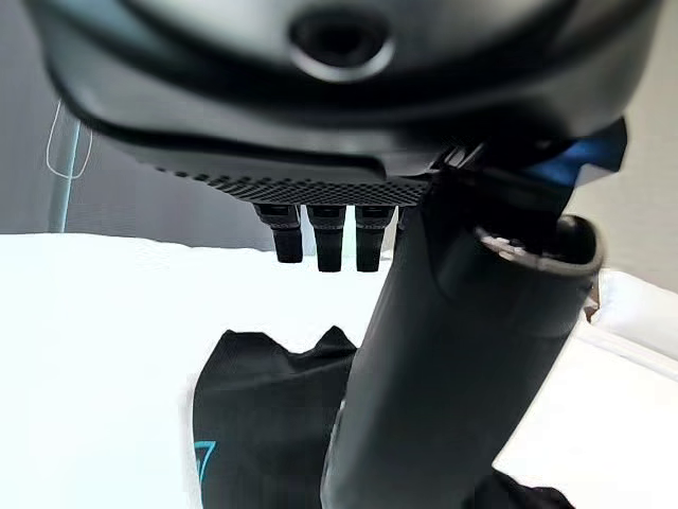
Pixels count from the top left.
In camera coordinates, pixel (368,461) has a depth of 0.080 meters.
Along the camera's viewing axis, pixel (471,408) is 0.064 meters out.
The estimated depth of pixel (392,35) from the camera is 0.043 meters.
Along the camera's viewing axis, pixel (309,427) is 0.210 meters out.
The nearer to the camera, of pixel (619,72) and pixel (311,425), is pixel (619,72).
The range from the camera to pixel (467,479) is 0.077 meters.
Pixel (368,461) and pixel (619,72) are 0.090 meters apart.
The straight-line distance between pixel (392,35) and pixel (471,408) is 0.065 meters.
